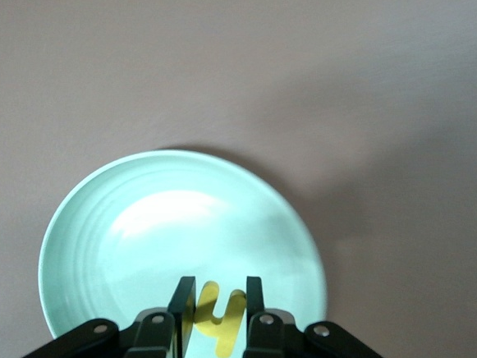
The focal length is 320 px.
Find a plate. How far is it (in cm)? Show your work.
Position in the image: (159, 217)
Endpoints: (42, 246), (310, 237)
Apparent size = sqrt((310 - 42)**2 + (246 - 237)**2) = 268 px
Physical size ~ 18.4 cm
Distance from the camera = focal length * physical size / apparent size = 320 * 18.4 / 268 = 22.0 cm
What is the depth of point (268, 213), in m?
0.21
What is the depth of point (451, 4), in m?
0.20
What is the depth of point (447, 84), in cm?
20.4
